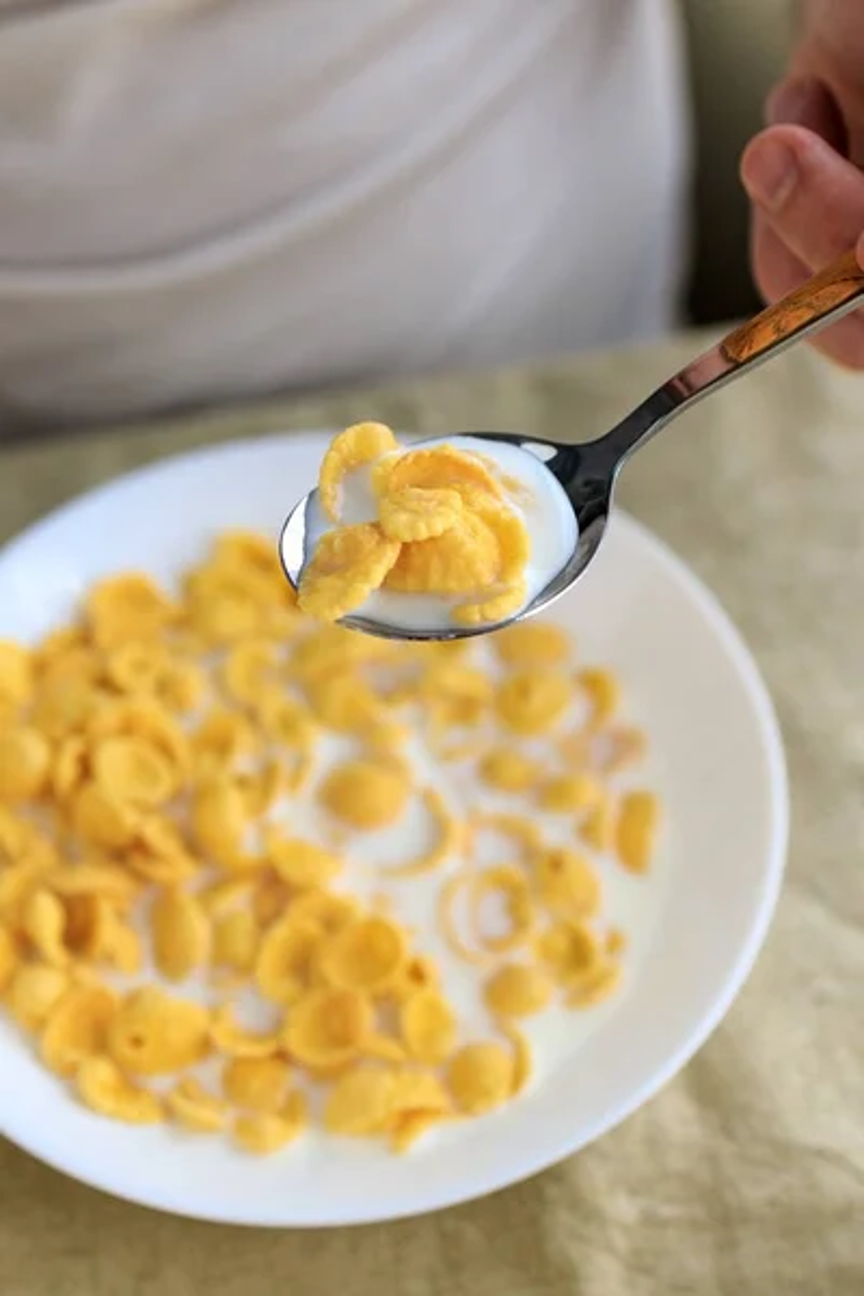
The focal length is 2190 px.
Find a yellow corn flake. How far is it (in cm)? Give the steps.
Pixel: (437, 474)
Endpoints: (376, 469), (497, 480)
Apparent size = √((497 − 376)² + (480 − 469)²) = 121 px
Physical size ≈ 2.2 cm
Depth = focal length × physical size ÷ apparent size = 2190 × 2.2 ÷ 121 = 39.8 cm
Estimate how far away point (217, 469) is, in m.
0.510
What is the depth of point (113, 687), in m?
0.480
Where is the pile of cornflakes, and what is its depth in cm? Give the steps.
Pixel: (417, 532)
Endpoints: (322, 508), (528, 556)
Apparent size = √((528 − 322)² + (556 − 508)²) = 212 px
Physical size ≈ 3.8 cm
Depth = focal length × physical size ÷ apparent size = 2190 × 3.8 ÷ 212 = 39.3 cm
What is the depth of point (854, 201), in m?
0.425
